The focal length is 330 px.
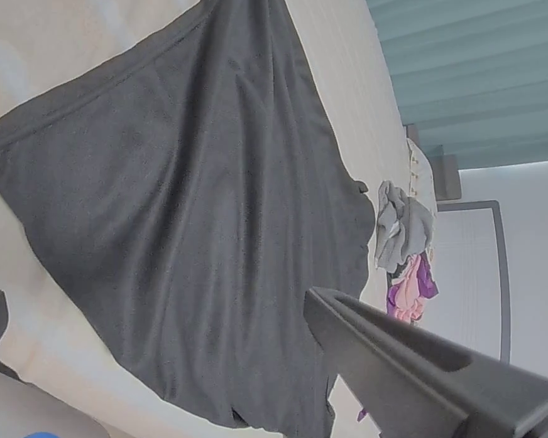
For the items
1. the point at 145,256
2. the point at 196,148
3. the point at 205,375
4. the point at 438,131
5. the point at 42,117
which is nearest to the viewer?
the point at 42,117

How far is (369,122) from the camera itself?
2.557 ft

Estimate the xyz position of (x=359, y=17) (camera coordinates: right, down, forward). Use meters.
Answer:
(0.297, -0.581, 0.893)

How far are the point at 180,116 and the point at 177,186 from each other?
0.151 feet

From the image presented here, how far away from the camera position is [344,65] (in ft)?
2.011

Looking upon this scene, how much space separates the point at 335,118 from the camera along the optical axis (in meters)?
0.522

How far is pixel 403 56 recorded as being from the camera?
1.604m

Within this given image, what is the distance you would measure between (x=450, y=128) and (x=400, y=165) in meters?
0.885

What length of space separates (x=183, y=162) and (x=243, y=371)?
0.635ft

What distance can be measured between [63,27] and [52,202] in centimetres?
9.3

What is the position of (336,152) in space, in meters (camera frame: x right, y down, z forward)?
(0.093, -0.093, 0.483)

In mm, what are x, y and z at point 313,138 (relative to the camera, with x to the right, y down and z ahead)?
(52, -97, 409)

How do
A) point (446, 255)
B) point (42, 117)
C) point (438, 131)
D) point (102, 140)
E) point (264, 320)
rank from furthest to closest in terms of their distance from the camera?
point (438, 131) > point (446, 255) > point (264, 320) > point (102, 140) > point (42, 117)

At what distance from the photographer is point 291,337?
0.371 m

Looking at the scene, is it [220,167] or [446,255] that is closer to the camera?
[220,167]

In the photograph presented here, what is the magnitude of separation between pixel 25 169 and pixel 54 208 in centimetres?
2.3

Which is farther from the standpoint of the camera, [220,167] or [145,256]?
[220,167]

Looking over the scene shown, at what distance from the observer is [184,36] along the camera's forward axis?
7.84 inches

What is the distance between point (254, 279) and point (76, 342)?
15.2 cm

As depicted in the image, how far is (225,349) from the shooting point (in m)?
0.256

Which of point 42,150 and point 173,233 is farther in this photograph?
point 173,233

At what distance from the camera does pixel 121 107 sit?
15.5 cm

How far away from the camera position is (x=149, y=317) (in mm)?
183
